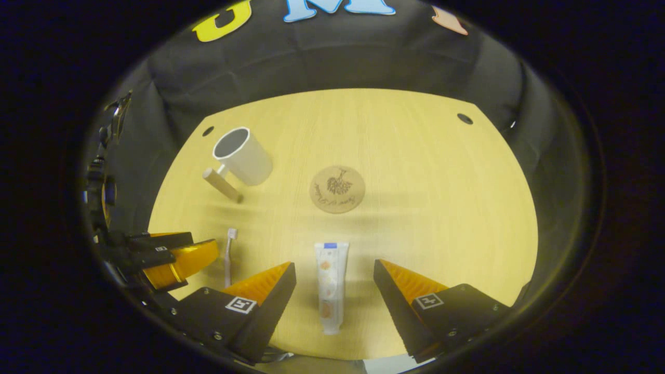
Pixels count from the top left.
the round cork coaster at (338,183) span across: 9.2 cm
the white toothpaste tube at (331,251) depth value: 21.8 cm
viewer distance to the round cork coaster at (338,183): 27.9 cm
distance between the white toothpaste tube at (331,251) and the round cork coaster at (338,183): 12.5 cm
